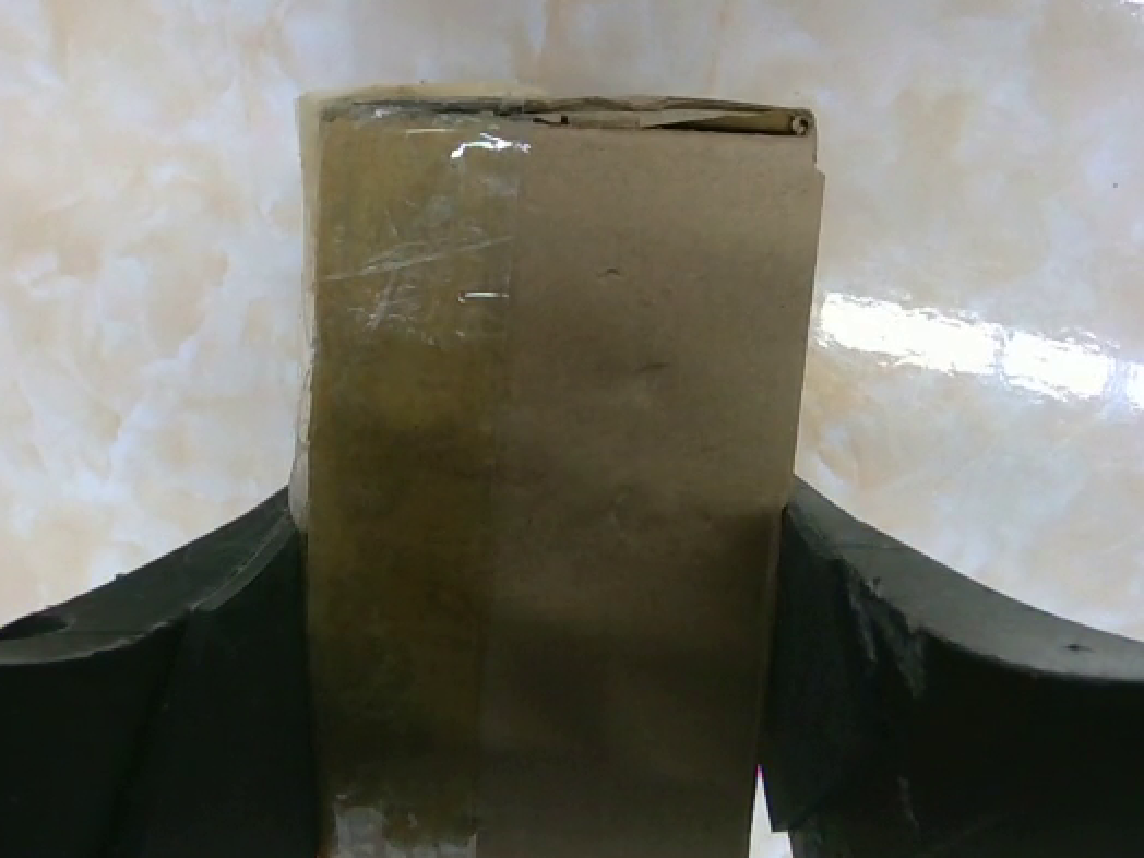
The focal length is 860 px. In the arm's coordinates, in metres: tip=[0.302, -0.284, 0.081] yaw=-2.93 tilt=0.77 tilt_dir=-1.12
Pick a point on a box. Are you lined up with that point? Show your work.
Box: at (540, 487)
Going straight down, the gripper lands at: (545, 469)
Offset right in the image ≈ 0.010 m
Offset up in the image ≈ 0.008 m (measured parallel to the ground, though from here the point appears below the landing spot)
Image right, in the arm's axes = (cos(yaw), sin(yaw)) = (cos(-2.93), sin(-2.93)) = (-0.978, -0.210)
Image up, in the arm's axes = (-sin(yaw), cos(yaw)) = (0.210, -0.978)
Move = offset right × image right + offset up × image up = 0.010 × (-0.978, -0.210) + 0.008 × (0.210, -0.978) = (-0.008, -0.010) m
Goal = tip + move = (0.302, -0.284) + (-0.008, -0.010) = (0.294, -0.294) m
Length of the move = √((-0.008)² + (-0.010)²) = 0.013 m
Lined up (within 0.02 m)? 0.013 < 0.02, so yes
